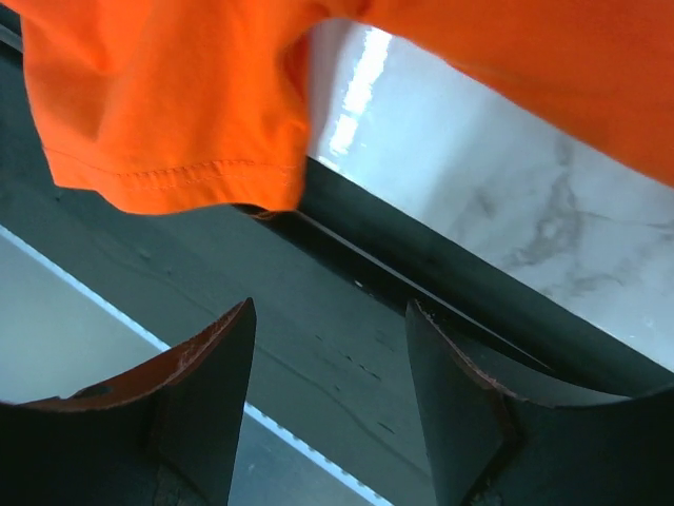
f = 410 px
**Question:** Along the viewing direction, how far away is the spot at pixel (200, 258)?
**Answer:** 19.3 cm

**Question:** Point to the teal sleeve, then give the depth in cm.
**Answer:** not in view

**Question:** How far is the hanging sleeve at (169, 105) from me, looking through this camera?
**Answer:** 14.4 cm

